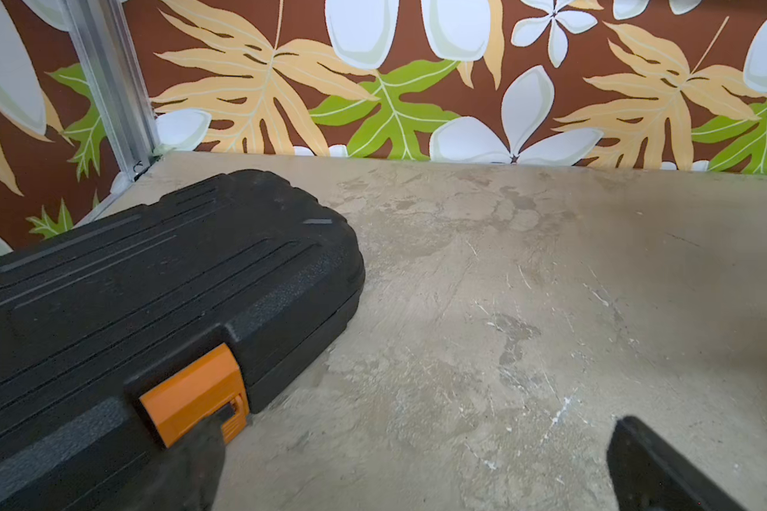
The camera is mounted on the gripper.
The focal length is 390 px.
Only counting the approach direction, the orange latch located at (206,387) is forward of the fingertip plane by 61 millimetres.
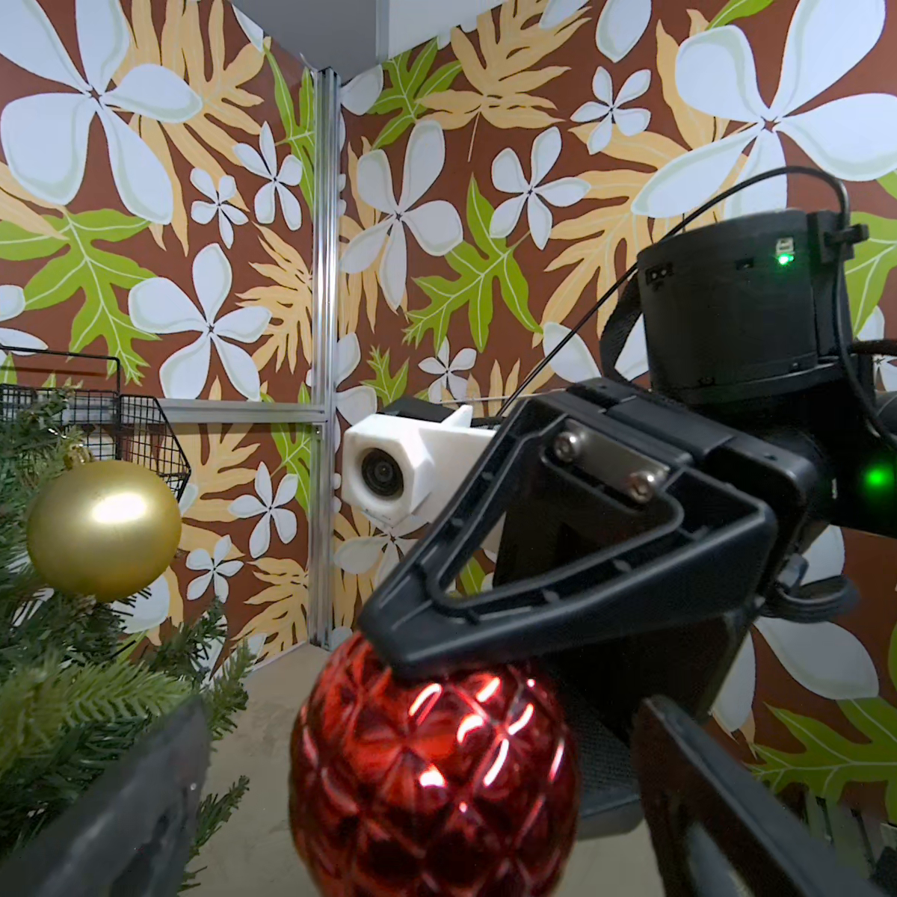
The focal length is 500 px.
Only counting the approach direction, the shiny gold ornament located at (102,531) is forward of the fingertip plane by 104 millimetres.
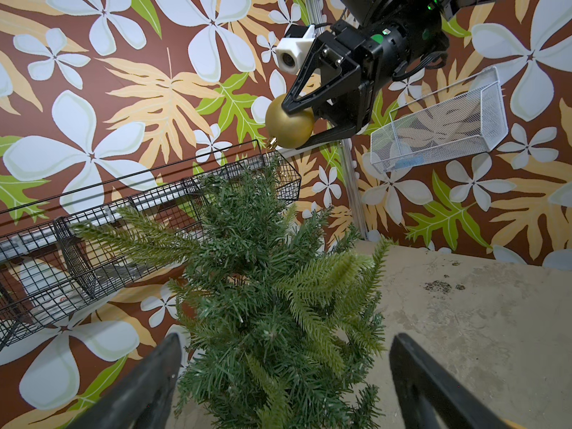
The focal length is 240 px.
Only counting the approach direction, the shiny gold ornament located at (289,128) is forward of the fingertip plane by 208 millimetres.
